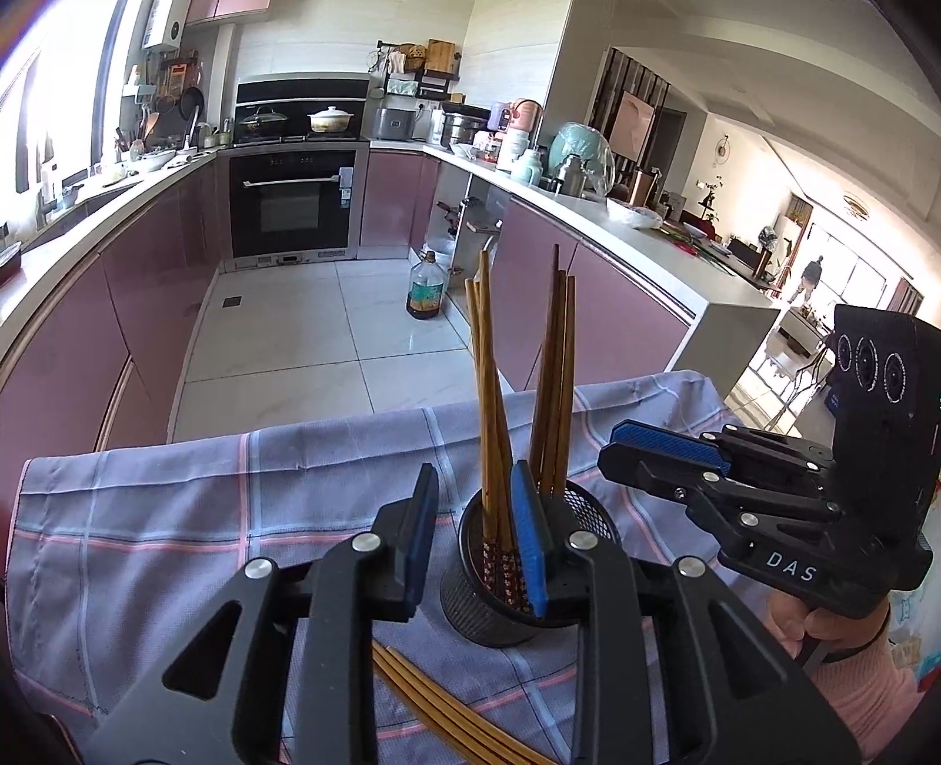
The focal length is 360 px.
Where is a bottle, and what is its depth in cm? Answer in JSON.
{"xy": [426, 280], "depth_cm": 170.9}
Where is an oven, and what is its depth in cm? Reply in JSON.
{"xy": [295, 198], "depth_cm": 175.1}
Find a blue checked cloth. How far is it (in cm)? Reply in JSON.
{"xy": [191, 521], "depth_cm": 19.6}
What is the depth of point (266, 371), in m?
1.33
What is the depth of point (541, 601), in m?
0.07
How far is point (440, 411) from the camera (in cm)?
34.3
